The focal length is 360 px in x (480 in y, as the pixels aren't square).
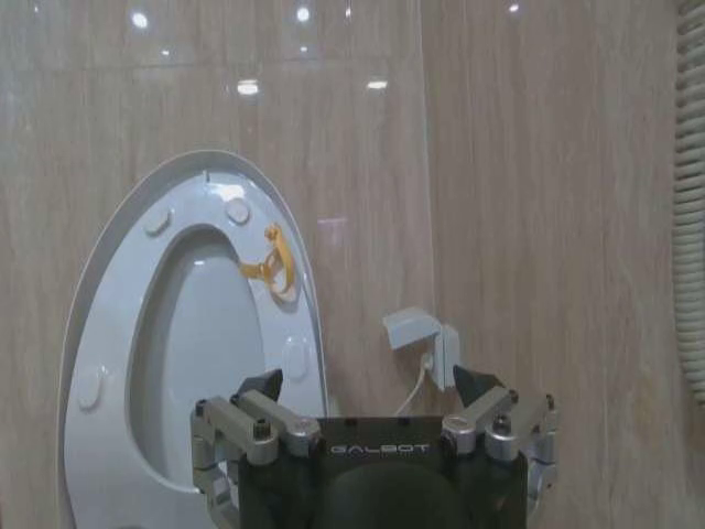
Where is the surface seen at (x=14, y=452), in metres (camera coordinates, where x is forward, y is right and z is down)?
(0.783, -0.756, 0.304)

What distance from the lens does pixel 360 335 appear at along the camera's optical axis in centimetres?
88.5

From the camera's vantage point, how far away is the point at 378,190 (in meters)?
0.89

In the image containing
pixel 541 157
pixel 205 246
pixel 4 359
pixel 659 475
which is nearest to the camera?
pixel 659 475

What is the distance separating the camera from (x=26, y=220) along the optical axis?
2.608 ft

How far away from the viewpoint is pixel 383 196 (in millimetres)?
888

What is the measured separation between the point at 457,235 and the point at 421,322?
159mm

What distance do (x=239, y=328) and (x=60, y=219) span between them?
54.6 centimetres

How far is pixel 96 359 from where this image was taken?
1.700ft

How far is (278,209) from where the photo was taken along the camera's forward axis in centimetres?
59.1

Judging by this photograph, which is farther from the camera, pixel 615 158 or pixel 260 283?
pixel 260 283

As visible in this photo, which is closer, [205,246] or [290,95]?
[205,246]

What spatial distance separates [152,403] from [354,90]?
2.144ft

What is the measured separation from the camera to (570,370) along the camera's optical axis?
1.399ft

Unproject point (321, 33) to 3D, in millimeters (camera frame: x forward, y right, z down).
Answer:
(858, -90, -421)

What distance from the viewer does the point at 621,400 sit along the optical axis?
35.4 cm

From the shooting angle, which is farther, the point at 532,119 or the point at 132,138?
the point at 132,138

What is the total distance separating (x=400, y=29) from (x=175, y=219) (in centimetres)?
62.8

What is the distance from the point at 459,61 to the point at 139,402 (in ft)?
2.31

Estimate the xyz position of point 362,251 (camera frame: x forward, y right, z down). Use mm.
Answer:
(885, 11, -31)

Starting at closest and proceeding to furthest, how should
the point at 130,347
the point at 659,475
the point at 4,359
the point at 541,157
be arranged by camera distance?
the point at 659,475
the point at 541,157
the point at 130,347
the point at 4,359

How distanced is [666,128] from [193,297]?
0.62 metres

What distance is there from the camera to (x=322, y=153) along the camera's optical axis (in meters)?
0.87
